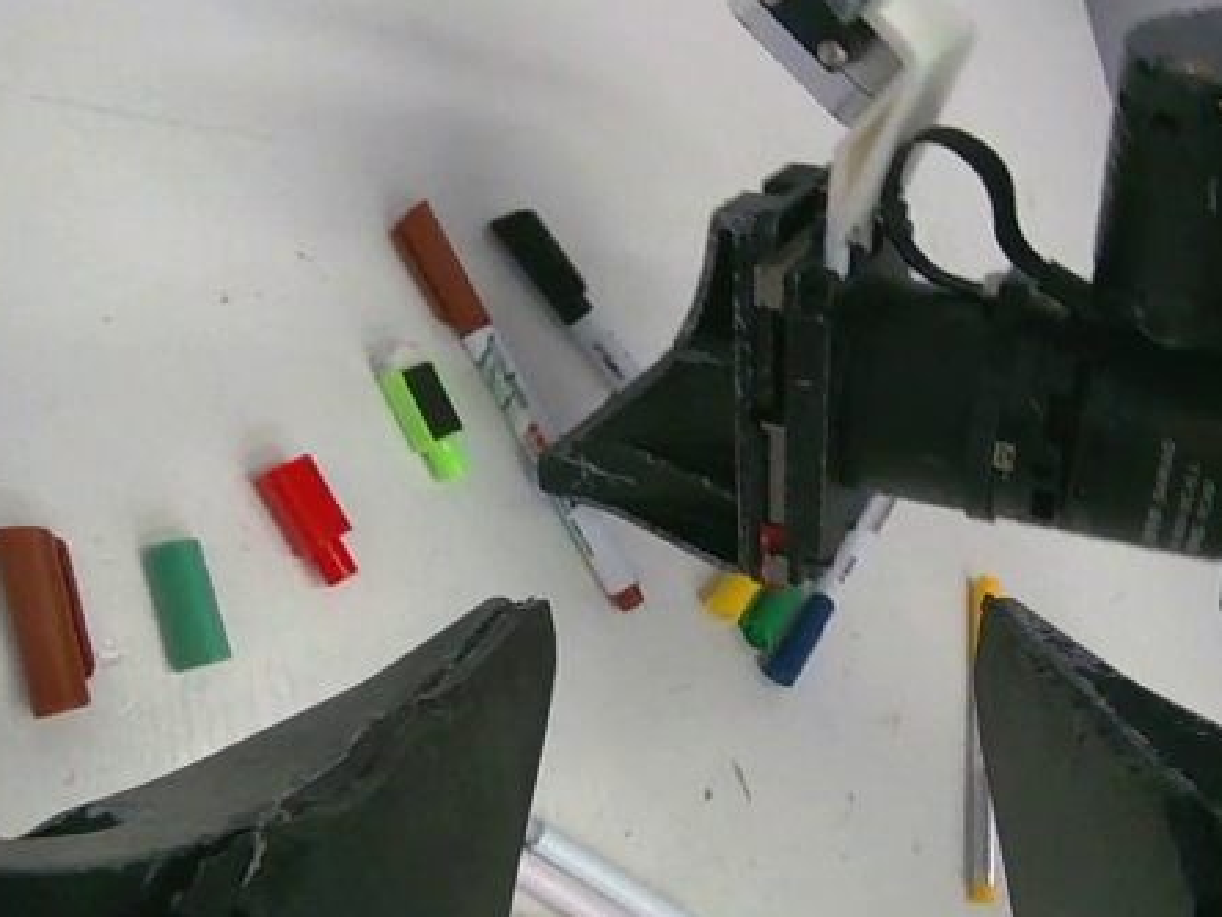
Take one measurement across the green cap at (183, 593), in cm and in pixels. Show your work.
Actual span ~ 3.0 cm
Edges: (170, 541), (201, 664)
Span in the image = sqrt((201 - 170)**2 + (664 - 541)**2) = 127 px
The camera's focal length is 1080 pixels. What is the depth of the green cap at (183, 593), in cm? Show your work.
Depth = focal length * actual span / span in the image = 1080 * 3.0 / 127 = 25.5 cm
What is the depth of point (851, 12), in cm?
22.9
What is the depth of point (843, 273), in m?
0.249
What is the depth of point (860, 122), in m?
0.238
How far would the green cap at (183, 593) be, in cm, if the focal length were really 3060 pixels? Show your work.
Depth = focal length * actual span / span in the image = 3060 * 3.0 / 127 = 72.3 cm
